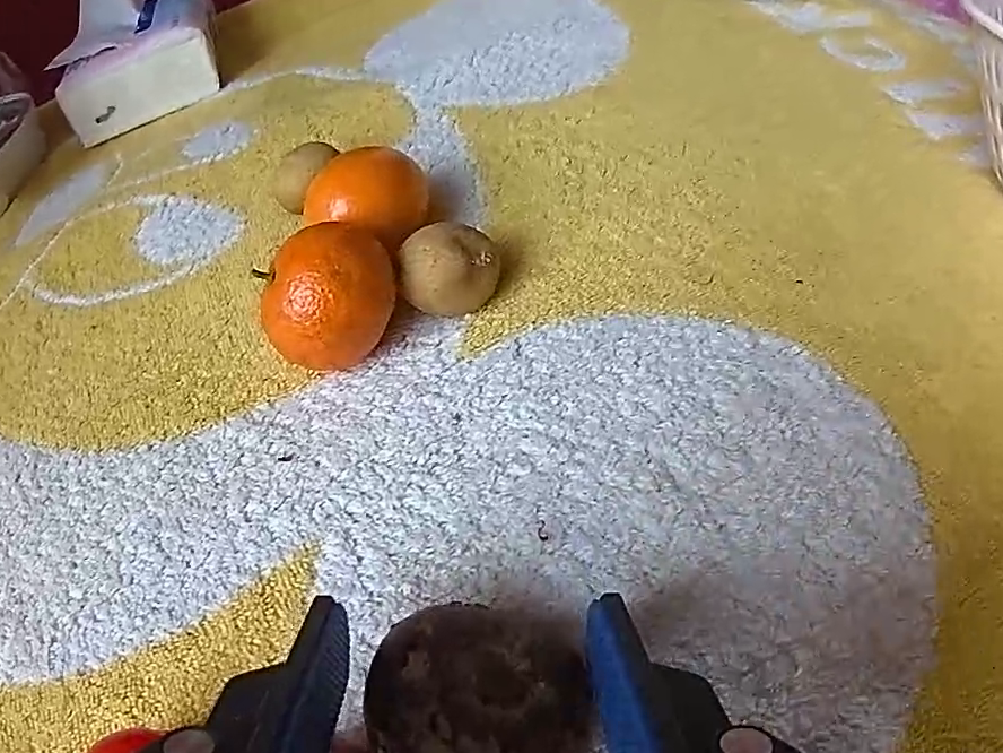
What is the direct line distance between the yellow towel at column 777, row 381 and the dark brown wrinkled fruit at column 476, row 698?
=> Best guess: 11.3 centimetres.
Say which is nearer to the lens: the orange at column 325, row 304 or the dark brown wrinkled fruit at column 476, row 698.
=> The nearer one is the dark brown wrinkled fruit.
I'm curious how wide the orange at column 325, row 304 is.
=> About 3.3 centimetres, judging by the image.
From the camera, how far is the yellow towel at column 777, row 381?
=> It's about 16.3 centimetres away.
